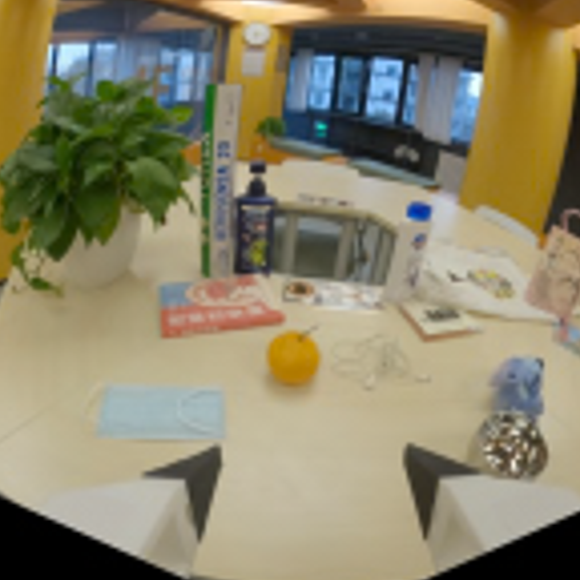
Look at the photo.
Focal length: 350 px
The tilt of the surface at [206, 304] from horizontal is 1°.
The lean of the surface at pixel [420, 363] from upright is 90°.
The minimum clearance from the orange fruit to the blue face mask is 7.1 centimetres.
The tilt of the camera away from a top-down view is 59°.
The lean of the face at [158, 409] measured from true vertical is 90°.
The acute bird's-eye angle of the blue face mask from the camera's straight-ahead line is 76°.
